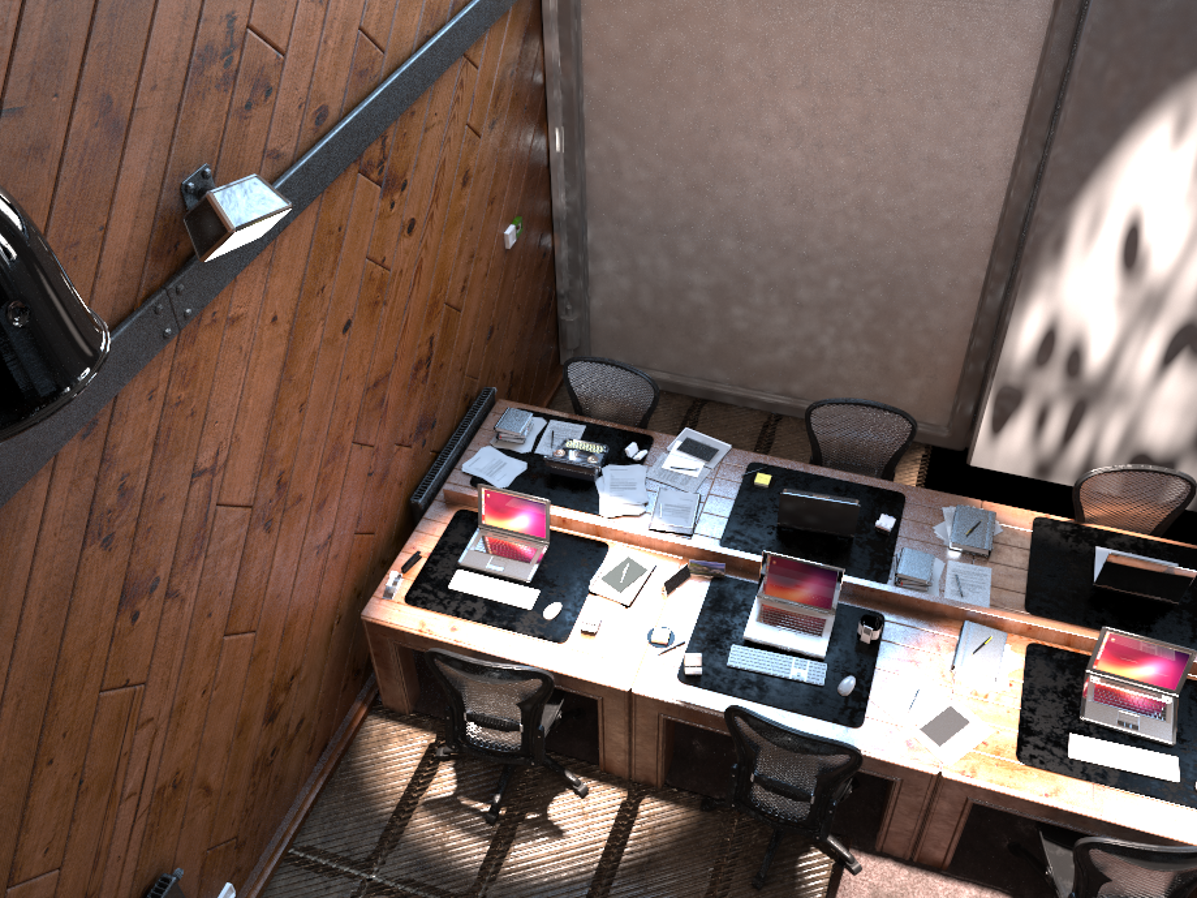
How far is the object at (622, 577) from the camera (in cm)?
567.1
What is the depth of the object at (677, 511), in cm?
600.1
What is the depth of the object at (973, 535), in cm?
587.1
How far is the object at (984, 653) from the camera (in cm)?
526.1
